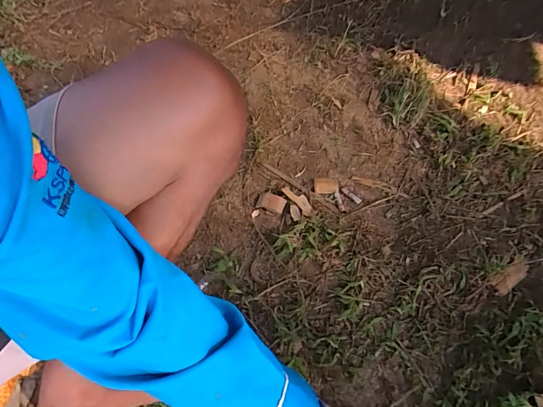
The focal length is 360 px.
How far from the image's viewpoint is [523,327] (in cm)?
51.6

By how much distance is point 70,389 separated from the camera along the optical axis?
405mm

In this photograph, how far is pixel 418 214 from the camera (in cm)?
61.4

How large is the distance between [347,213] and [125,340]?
17.03 inches

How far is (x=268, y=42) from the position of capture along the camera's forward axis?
81.3cm

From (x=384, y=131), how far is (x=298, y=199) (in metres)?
0.22

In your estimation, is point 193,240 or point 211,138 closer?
point 211,138

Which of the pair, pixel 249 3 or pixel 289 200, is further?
pixel 249 3

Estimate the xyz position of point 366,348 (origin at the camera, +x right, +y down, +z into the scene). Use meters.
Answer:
(0.143, 0.217, 0.545)

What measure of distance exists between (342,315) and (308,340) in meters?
0.06

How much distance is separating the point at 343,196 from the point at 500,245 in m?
0.26

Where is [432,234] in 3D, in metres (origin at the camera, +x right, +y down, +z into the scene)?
(0.263, 0.050, 0.597)

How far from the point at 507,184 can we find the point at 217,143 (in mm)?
557

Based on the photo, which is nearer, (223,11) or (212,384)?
(212,384)

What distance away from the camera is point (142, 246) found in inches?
11.54

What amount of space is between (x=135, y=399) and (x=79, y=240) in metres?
0.31

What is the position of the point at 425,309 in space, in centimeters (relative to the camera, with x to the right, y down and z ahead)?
(23.0, 15.9, 54.7)

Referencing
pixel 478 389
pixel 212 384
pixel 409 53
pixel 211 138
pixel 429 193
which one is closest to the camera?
pixel 211 138

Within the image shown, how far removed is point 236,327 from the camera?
14.17 inches

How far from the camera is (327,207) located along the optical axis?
2.092ft

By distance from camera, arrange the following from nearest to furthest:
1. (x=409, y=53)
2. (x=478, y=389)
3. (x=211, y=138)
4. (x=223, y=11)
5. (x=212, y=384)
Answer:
(x=211, y=138) → (x=212, y=384) → (x=478, y=389) → (x=409, y=53) → (x=223, y=11)

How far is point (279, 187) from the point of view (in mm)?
662

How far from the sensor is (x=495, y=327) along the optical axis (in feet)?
1.72
